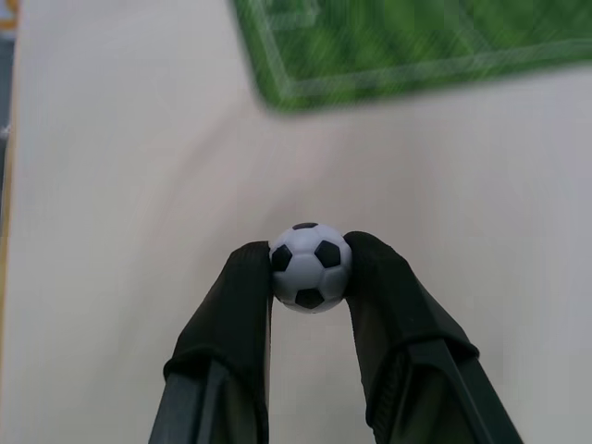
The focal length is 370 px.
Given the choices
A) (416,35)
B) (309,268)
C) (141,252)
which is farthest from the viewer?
(416,35)

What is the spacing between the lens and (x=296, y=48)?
0.181 m

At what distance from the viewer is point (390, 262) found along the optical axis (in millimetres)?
78

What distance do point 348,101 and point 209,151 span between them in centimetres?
6.8

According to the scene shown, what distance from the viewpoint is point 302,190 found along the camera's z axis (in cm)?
14.5

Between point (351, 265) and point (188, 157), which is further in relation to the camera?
point (188, 157)

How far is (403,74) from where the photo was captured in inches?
6.93

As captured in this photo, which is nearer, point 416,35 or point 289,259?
point 289,259

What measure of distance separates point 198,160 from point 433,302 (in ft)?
0.374

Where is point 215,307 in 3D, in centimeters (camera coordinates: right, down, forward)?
(-1.4, 1.6, 6.7)

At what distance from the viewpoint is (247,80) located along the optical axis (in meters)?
0.172

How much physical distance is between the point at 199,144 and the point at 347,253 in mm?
94

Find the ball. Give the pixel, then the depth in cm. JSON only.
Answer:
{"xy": [312, 265], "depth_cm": 8.5}

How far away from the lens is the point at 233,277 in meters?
0.075

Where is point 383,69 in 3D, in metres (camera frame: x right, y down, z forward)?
(0.045, -0.074, 0.176)

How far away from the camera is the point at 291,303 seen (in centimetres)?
8.9

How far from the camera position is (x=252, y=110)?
164mm

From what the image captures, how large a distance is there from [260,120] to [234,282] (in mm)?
105
